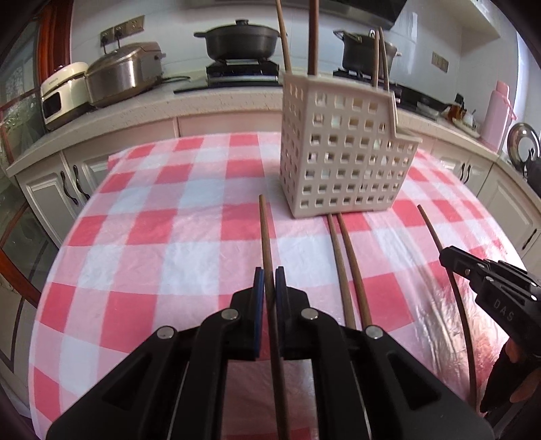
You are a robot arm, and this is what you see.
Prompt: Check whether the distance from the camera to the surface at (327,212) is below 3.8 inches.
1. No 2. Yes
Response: 1

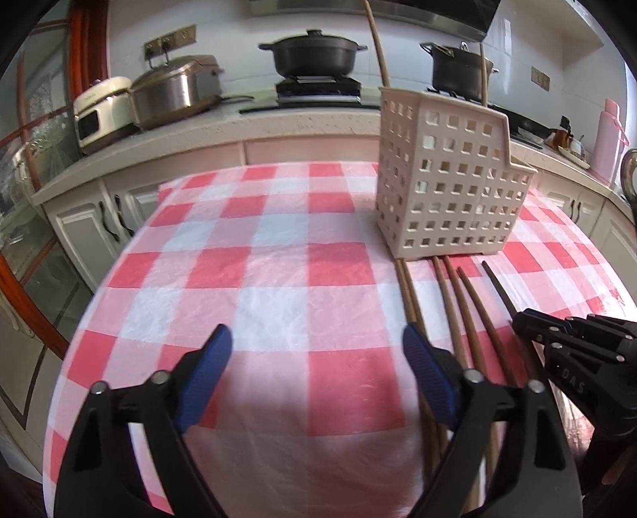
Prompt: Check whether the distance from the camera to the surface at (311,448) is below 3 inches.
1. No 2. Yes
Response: 1

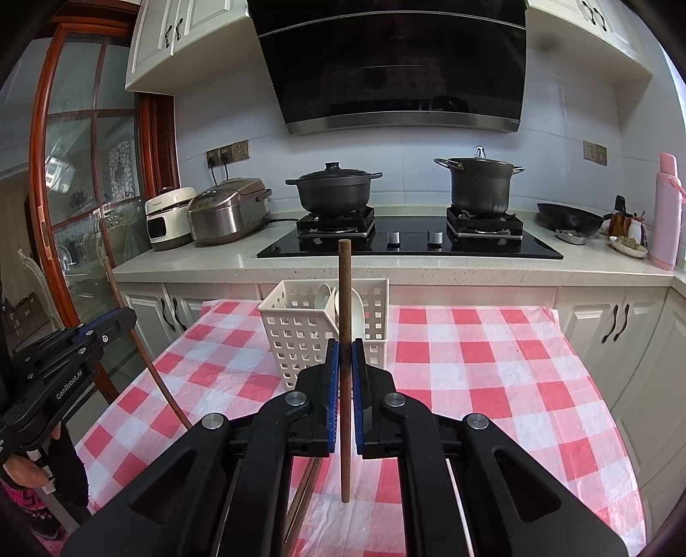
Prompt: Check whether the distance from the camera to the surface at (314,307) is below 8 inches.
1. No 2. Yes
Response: 1

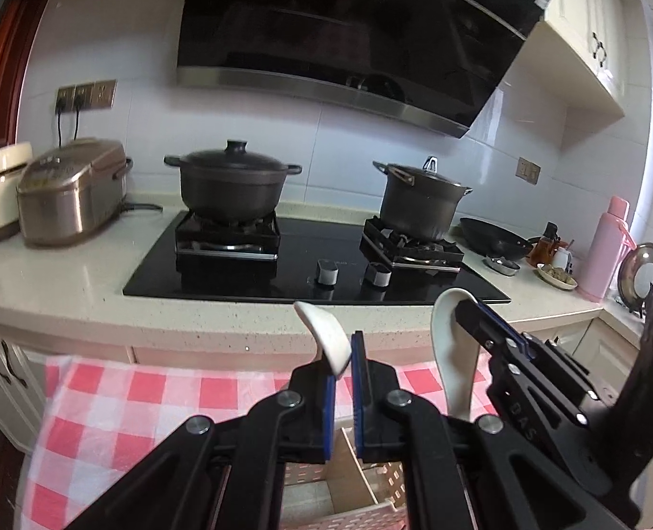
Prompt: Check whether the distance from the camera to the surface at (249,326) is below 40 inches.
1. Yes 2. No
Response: 1

